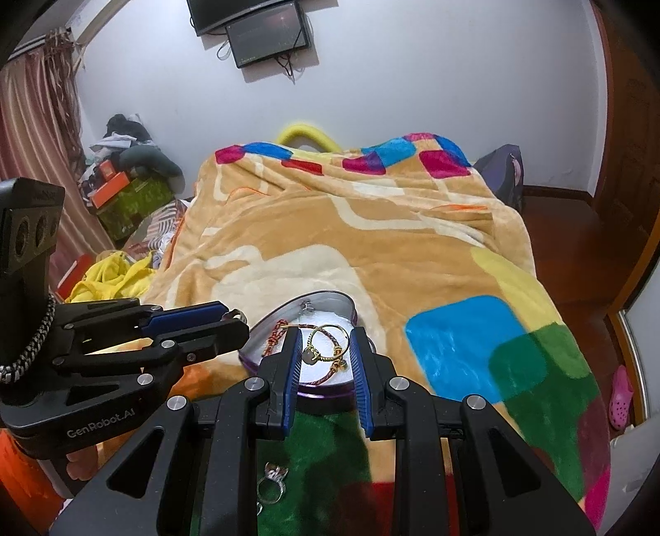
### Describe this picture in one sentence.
A black gripper with blue-edged jaws reaches toward an open tin of jewelry on a bed covered with a colorful blanket, in a room with pale walls.

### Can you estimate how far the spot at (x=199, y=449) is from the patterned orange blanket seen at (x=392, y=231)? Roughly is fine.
29 centimeters.

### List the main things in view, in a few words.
Gripper, jewelry, tin, blanket, curtain, clothes, bag, pink shoe, door

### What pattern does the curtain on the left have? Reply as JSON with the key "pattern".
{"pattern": "vertical stripes"}

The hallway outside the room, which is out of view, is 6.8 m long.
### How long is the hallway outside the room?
The hallway is 6.8 m long.

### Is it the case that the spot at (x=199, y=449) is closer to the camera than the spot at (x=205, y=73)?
Yes.

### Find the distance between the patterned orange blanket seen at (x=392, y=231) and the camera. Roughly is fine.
30 centimeters.

